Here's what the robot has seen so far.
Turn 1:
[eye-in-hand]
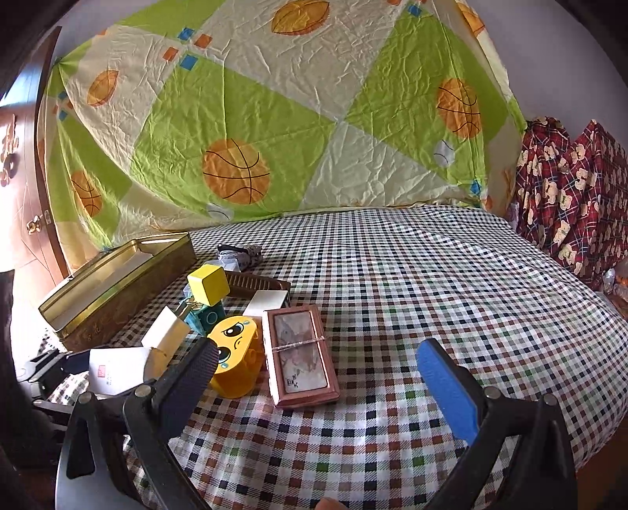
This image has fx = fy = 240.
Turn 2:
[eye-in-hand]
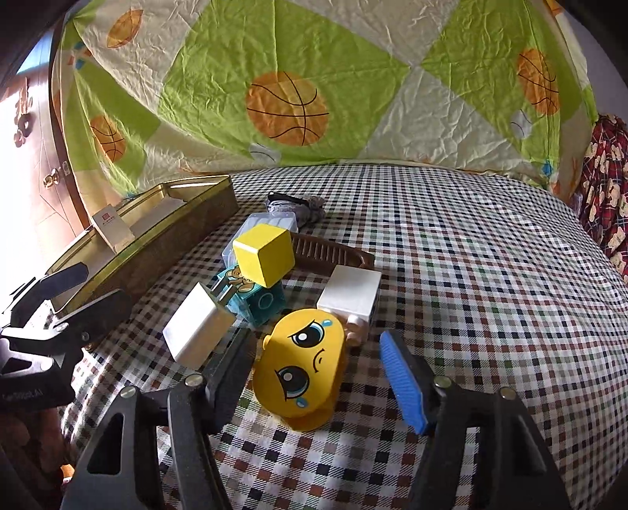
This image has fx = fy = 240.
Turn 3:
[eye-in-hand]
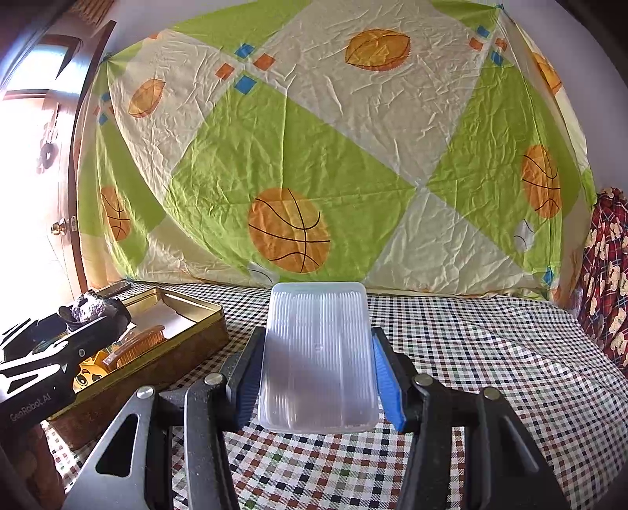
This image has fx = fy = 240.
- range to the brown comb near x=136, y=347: 0.213 metres
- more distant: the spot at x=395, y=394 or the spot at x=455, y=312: The spot at x=455, y=312
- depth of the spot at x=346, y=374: 0.098 metres
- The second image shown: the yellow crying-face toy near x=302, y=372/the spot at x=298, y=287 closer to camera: The yellow crying-face toy near x=302, y=372
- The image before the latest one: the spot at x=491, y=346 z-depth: 0.128 metres
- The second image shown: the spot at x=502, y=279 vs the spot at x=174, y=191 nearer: The spot at x=502, y=279
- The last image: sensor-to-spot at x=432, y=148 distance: 0.355 metres
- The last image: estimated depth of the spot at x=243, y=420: 0.068 metres
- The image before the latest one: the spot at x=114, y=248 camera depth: 0.255 metres
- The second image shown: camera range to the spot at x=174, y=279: 0.216 metres
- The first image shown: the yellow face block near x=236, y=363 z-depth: 0.145 metres
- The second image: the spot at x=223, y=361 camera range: 0.082 metres
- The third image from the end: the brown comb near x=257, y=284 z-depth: 0.254 metres
